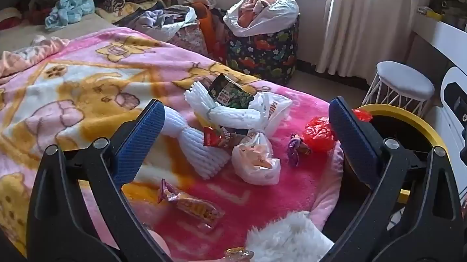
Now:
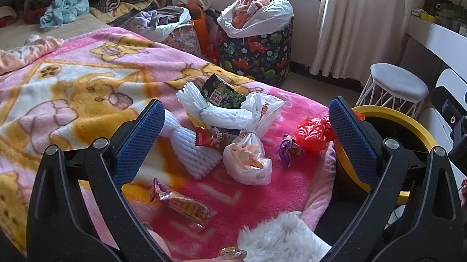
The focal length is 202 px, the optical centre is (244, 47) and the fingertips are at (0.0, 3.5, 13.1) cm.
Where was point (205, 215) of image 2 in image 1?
[214, 215]
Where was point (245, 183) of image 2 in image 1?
[254, 183]
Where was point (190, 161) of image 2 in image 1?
[198, 162]
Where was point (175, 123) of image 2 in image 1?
[183, 123]
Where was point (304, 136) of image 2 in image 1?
[313, 136]
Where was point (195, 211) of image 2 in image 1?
[204, 212]
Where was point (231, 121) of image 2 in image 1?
[239, 121]
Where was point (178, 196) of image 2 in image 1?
[186, 197]
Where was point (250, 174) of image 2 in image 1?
[259, 174]
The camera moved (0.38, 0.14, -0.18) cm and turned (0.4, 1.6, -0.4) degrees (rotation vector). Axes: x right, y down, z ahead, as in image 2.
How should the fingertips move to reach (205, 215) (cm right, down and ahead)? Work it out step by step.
In image 1: (214, 215)
Lens distortion: too large to triangulate
Estimated depth ≈ 16.4 cm
Right of the camera ≈ -4.3 cm
Down from the camera ≈ 18.9 cm
Offset = (right, down, depth) - fingertips = (-4.3, 18.9, 16.4) - (0.0, 3.5, 13.1) = (-4.3, 15.4, 3.3) cm
Between the fingers? no
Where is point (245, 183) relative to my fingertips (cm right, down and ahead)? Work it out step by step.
In image 1: (254, 183)
Lens distortion: too large to triangulate
Estimated depth ≈ 21.6 cm
Right of the camera ≈ 0.1 cm
Down from the camera ≈ 17.5 cm
Offset = (right, down, depth) - fingertips = (0.1, 17.5, 21.6) - (0.0, 3.5, 13.1) = (0.1, 14.0, 8.5) cm
Between the fingers? no
